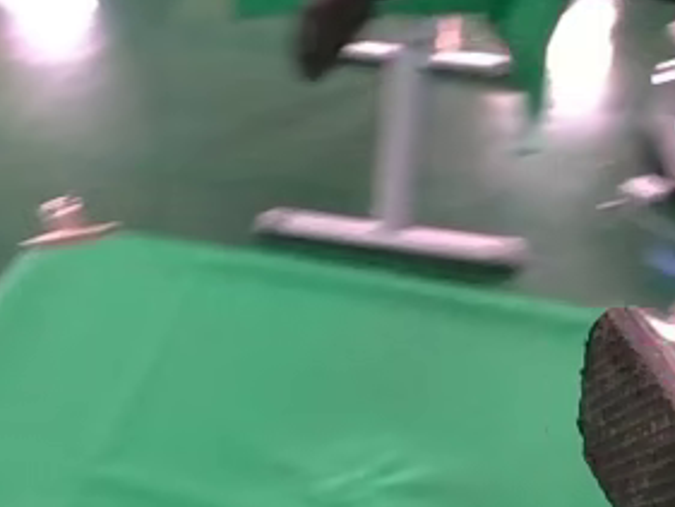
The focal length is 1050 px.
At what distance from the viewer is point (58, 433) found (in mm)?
688

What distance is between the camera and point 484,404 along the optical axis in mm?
760

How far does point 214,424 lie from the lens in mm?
715

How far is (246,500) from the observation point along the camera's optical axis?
65.8 centimetres

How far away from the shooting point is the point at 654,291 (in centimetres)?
203.3

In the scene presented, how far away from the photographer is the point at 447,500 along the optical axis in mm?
677

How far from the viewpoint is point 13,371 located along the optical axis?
28.89 inches

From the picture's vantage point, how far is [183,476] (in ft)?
2.19

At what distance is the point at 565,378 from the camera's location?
0.79 meters

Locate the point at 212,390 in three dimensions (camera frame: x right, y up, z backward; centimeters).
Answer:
(-9.1, -9.8, -74.4)
